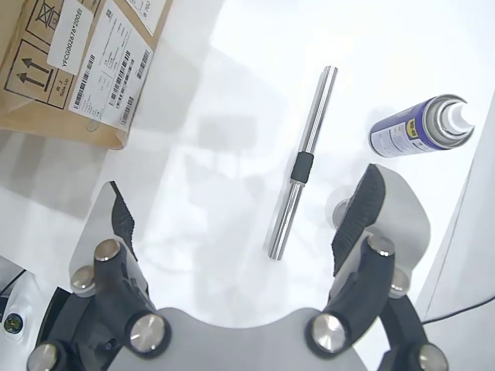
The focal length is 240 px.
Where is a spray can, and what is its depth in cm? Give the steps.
Pixel: (419, 130)
Opposite edges: (417, 104), (428, 151)
Size in the image = √((428 − 417)² + (151 − 104)²) = 48 px
True size ≈ 4.0 cm
Distance from the camera = focal length × true size / size in the image = 240 × 4.0 / 48 = 20.0 cm
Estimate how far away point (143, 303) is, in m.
0.066
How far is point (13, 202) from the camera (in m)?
0.285
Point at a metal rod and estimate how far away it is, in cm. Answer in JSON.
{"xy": [304, 162], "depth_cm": 26.4}
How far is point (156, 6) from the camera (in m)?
0.254
